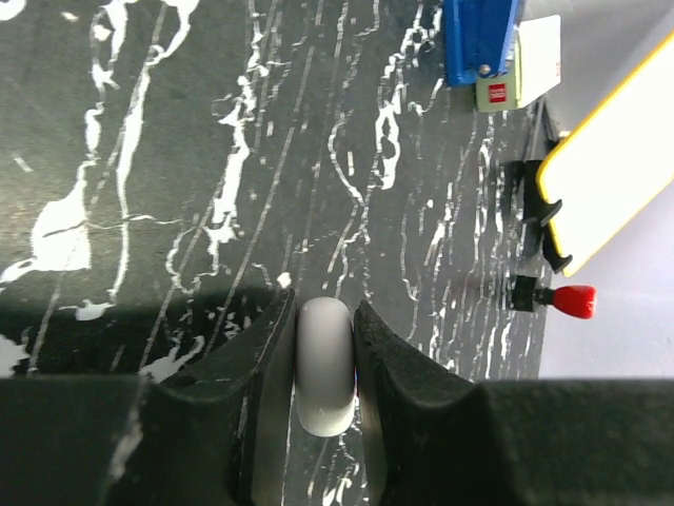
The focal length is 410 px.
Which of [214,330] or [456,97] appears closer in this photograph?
[214,330]

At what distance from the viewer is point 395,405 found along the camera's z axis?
2.45 inches

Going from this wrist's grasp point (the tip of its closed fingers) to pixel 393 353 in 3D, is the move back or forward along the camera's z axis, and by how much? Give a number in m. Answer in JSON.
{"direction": "back", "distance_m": 0.056}

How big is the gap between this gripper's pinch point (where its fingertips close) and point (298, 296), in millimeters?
23

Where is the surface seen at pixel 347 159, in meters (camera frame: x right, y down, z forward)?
(0.008, -0.044, 0.188)

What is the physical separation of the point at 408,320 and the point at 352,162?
0.110 metres

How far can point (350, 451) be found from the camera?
213 mm

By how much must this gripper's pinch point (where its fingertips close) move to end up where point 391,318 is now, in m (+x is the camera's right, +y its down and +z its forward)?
(0.037, 0.017, 0.086)

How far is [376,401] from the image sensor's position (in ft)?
0.273

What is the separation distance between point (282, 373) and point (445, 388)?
55mm

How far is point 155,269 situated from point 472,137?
0.269 metres

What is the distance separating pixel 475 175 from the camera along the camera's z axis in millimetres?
326

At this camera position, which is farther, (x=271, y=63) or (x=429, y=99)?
(x=429, y=99)

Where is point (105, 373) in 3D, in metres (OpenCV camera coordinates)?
(-0.060, 0.032, 0.110)

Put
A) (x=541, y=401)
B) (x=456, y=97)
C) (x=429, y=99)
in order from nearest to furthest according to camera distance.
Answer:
(x=541, y=401) < (x=429, y=99) < (x=456, y=97)

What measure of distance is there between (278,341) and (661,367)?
2.270ft

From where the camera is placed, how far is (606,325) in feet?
2.046

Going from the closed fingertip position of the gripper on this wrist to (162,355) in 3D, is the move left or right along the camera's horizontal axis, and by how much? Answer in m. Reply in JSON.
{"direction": "left", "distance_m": 0.048}

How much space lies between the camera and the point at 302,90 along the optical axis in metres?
0.161

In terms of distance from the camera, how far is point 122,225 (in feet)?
0.362

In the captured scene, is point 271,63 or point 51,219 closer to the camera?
point 51,219

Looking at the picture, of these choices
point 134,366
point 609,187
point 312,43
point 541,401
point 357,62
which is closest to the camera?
point 541,401

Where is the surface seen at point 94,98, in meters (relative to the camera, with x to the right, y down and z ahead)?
(-0.059, -0.039, 0.102)

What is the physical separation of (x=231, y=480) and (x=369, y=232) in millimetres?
154

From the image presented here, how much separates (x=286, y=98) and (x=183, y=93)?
0.146 feet

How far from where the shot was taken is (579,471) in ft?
0.097

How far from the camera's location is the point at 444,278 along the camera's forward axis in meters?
0.293
